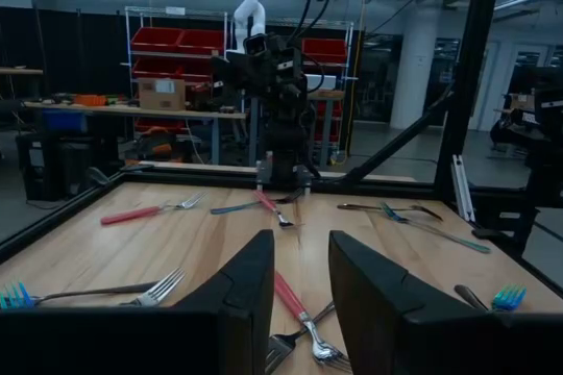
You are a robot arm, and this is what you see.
how far do the fingers have to go forward to get to the blue fork seen at <16, 300>
(a) 6.1 cm
(b) 20.1 cm
(c) 11.0 cm
=> (b)
Is the blue fork seen at <16, 300> leftward or rightward of the gripper?
(a) left
(b) right
=> (a)
If the end effector travels 20 cm straight along where it's pointed, does it stop short of the red-handled fork seen at <328, 355>?
(a) No
(b) Yes
=> (a)
Lateral offset, tool tip to the red-handled fork seen at <328, 355>?
(a) 3.7 cm to the right
(b) 3.7 cm to the left
=> (a)
